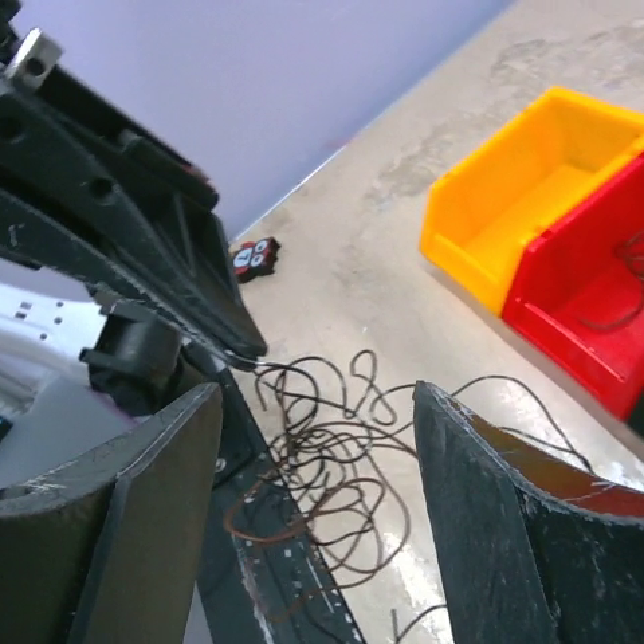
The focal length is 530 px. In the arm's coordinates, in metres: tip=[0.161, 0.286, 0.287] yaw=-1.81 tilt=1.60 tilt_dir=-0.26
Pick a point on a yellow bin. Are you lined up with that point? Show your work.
Yellow bin: at (569, 141)
Going straight down, the gripper lands at: (535, 608)
Offset right in the picture ≈ 0.139 m
Offset up in the picture ≈ 0.358 m
Picture right, in the arm's axes = (cos(yaw), sin(yaw)) = (cos(-1.81), sin(-1.81)) = (-0.237, -0.972)
Picture up, in the arm's axes = (-sin(yaw), cos(yaw)) = (0.972, -0.237)
Move = offset right × picture right + offset up × picture up = 0.139 × (-0.237, -0.972) + 0.358 × (0.972, -0.237) = (0.315, -0.220) m
New position = tip + move = (0.161, 0.286) + (0.315, -0.220) = (0.476, 0.066) m
Distance to move = √(0.315² + (-0.220)²) = 0.384 m
Lined up (within 0.02 m)? 0.384 ≥ 0.02, so no
